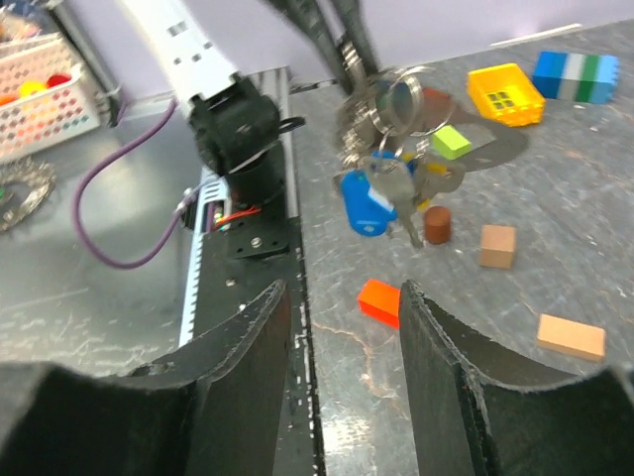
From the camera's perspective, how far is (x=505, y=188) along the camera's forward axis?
18.58 inches

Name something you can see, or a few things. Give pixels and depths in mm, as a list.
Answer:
- brown cylinder (438,223): 423 mm
- wooden cube (497,245): 394 mm
- keys (368,194): 168 mm

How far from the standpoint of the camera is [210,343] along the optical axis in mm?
92

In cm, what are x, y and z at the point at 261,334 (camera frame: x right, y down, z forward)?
(-1.2, 2.2, 9.6)

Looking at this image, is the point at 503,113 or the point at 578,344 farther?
the point at 503,113

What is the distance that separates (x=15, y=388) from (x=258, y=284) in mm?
425

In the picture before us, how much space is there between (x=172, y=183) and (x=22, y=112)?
27.9 cm

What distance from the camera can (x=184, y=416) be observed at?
5.2 centimetres

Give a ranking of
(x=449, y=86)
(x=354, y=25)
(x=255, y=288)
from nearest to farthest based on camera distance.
(x=354, y=25) → (x=255, y=288) → (x=449, y=86)

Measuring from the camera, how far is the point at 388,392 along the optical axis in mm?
358

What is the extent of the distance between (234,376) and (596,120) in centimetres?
59.4

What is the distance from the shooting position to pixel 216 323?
0.433m

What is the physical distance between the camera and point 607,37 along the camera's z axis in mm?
619

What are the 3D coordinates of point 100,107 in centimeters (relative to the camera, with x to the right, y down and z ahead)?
(-35.4, -21.4, 72.7)

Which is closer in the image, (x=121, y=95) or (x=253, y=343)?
(x=253, y=343)

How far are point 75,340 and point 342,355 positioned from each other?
0.925ft

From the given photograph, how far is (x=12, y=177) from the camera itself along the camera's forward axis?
2.198 feet

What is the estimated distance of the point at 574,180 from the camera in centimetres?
45.8
